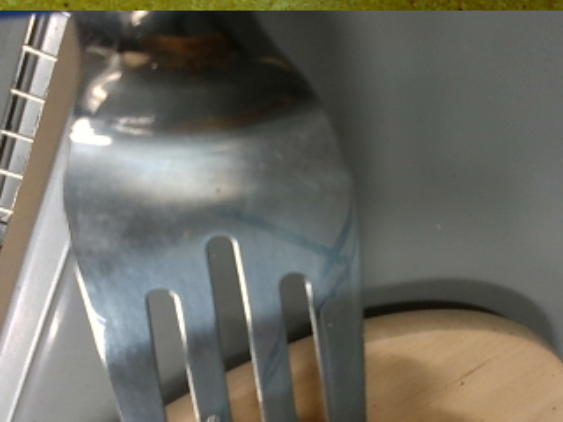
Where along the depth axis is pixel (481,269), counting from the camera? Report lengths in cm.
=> Approx. 15.0 centimetres.
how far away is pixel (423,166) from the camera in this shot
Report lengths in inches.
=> Approx. 5.1 inches.
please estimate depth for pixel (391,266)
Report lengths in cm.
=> Approx. 14.3 centimetres.
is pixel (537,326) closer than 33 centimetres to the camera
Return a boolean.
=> True
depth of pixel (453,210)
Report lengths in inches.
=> Approx. 5.4 inches.
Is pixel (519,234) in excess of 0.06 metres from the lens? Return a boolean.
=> True
